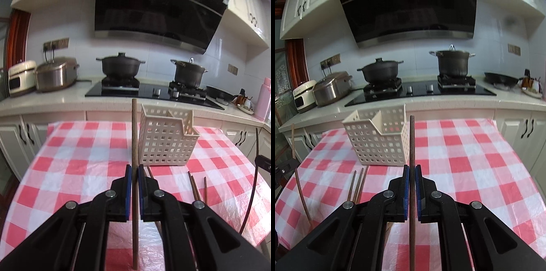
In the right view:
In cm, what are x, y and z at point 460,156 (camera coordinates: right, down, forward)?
(14.2, 5.9, 34.7)

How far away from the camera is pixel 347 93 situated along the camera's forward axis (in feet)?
2.880

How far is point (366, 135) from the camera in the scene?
0.295m

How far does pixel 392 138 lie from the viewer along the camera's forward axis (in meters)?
0.290

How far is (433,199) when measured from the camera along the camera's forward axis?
72mm

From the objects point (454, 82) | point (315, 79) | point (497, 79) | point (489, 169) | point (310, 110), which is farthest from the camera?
point (315, 79)

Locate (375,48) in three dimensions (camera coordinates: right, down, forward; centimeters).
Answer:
(-29.5, -72.8, 87.4)

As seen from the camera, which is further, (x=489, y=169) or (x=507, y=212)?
(x=489, y=169)

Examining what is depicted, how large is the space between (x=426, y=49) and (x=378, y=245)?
3.670 ft

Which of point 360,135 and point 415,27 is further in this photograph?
point 415,27

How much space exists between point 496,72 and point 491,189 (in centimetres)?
113.3

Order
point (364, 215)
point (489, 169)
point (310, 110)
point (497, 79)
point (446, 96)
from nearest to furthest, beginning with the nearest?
1. point (364, 215)
2. point (489, 169)
3. point (446, 96)
4. point (497, 79)
5. point (310, 110)

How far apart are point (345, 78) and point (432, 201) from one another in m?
1.029

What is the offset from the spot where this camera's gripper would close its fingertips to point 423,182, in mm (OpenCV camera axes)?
(7, -3, -36)

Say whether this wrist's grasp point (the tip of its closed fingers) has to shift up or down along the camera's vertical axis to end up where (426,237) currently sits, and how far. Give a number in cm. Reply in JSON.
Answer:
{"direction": "down", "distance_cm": 14.3}

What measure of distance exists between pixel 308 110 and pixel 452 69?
1127 mm

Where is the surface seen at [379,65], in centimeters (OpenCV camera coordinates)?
(-17.2, -39.3, 63.8)

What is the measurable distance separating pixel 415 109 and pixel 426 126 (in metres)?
0.083

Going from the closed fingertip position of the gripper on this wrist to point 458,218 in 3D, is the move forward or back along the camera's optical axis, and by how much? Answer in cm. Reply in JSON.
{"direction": "back", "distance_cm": 7.5}

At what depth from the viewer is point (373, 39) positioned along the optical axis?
743mm

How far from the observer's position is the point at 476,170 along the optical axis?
0.291 m

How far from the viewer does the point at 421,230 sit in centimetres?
19.0

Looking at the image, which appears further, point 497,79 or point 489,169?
point 497,79

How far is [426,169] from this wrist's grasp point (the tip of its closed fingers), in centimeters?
20.4

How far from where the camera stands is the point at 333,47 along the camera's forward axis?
83.9 centimetres

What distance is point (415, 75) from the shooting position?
0.992 metres

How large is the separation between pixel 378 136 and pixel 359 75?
97.4 centimetres
